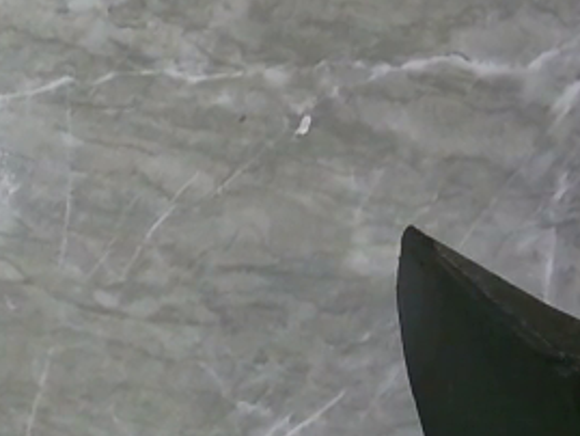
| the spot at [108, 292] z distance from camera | 12.2 in |
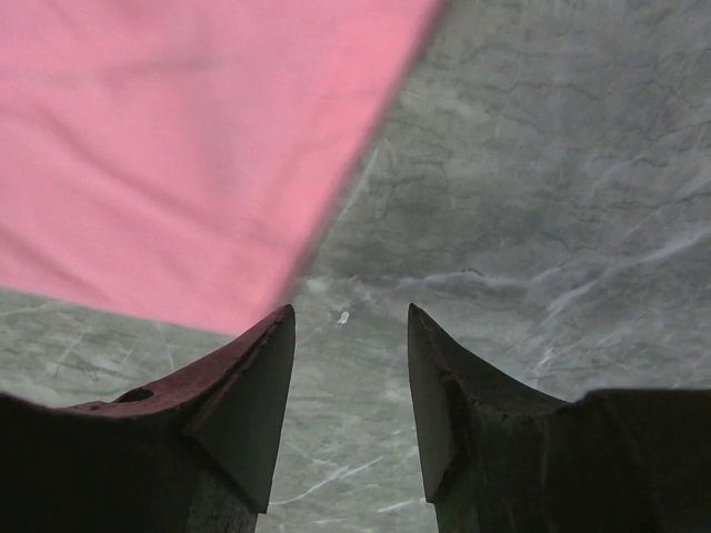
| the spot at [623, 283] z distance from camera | 6.7 in |
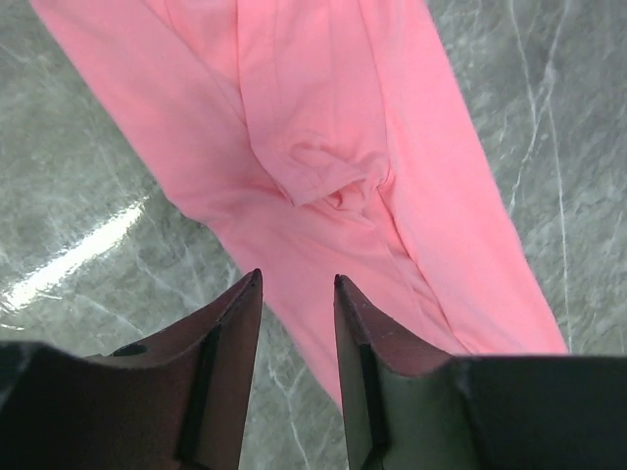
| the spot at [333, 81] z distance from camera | 10.3 in |
